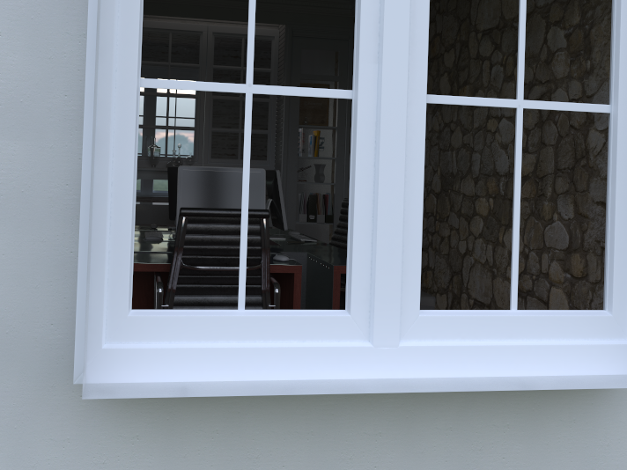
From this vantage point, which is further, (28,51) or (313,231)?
(313,231)

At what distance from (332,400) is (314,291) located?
90.2 inches

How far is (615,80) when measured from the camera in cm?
213

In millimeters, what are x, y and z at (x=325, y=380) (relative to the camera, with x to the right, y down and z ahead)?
(29, 359, 1981)

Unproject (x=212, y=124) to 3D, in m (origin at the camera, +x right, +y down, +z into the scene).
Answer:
(-1.02, -1.11, 7.79)

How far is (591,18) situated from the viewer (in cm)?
364

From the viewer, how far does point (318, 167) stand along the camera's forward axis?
7807 mm

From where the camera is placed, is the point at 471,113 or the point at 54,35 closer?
the point at 54,35

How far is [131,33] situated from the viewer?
1827 millimetres

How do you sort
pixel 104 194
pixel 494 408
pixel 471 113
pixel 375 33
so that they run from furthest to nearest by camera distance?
pixel 471 113
pixel 494 408
pixel 375 33
pixel 104 194

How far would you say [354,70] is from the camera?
6.48 feet

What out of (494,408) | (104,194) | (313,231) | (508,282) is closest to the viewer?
(104,194)

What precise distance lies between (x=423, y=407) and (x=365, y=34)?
1023 millimetres

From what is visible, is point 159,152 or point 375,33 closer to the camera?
point 375,33

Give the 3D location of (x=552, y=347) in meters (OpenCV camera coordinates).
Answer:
(0.63, 0.29, 2.12)

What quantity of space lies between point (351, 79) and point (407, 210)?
587cm

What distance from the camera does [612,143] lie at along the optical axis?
7.05 ft

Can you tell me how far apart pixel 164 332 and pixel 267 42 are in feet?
20.8

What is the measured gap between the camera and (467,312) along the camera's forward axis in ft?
6.87

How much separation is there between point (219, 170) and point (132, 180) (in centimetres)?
240

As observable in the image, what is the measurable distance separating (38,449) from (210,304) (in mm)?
1777

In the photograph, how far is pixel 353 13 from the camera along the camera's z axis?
7.54 meters

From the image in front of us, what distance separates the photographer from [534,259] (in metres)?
4.18
